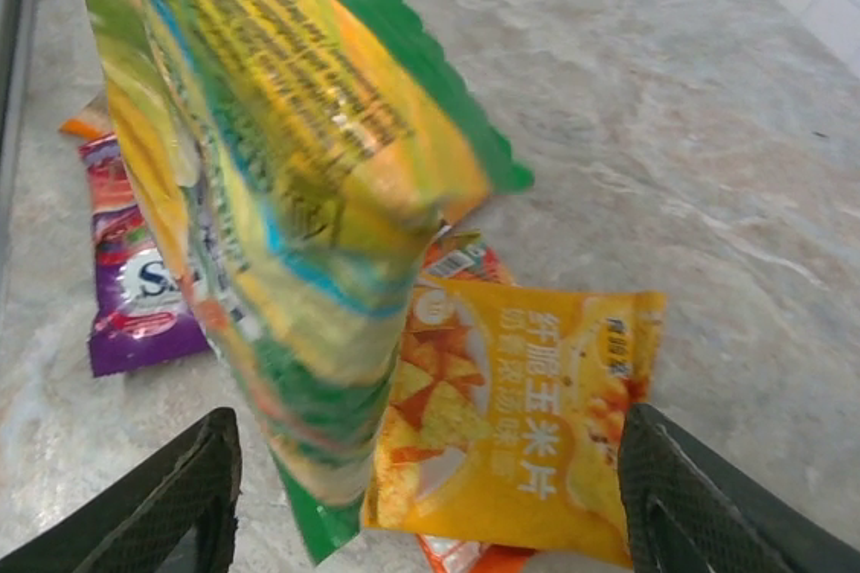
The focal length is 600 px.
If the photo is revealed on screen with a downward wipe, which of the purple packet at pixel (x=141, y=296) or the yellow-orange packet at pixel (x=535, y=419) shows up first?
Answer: the purple packet
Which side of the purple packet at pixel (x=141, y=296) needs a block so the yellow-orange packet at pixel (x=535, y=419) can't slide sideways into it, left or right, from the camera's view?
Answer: right
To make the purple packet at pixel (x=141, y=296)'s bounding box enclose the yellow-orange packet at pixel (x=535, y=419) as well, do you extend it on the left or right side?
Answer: right
